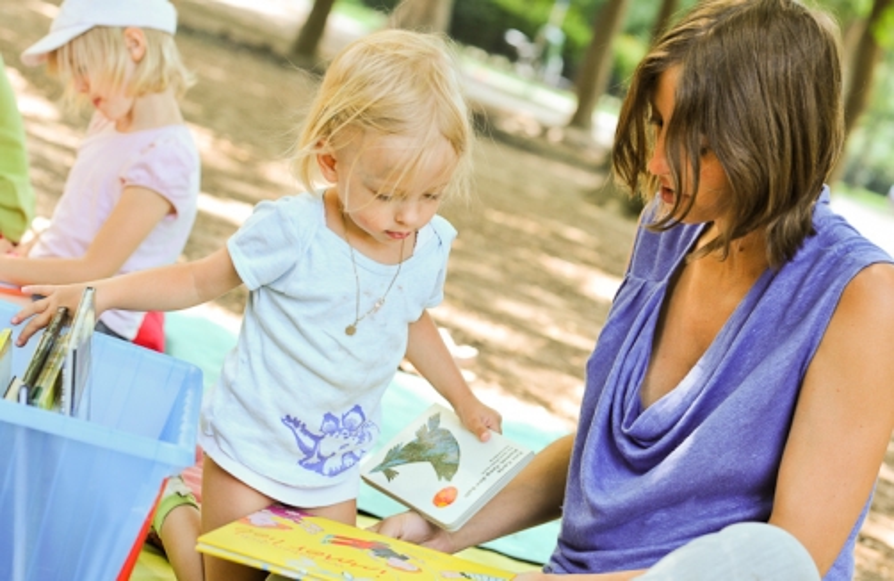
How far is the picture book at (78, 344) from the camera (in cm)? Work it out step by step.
Edge pixels: (89, 286), (68, 415)
Physical size ≈ 18.1 cm
Size in pixels = √((89 - 68)² + (415 - 286)²) = 131 px
Focal length ≈ 1180 px
Depth = focal length · physical size / size in pixels = 1180 · 18.1 / 131 = 163.0 cm
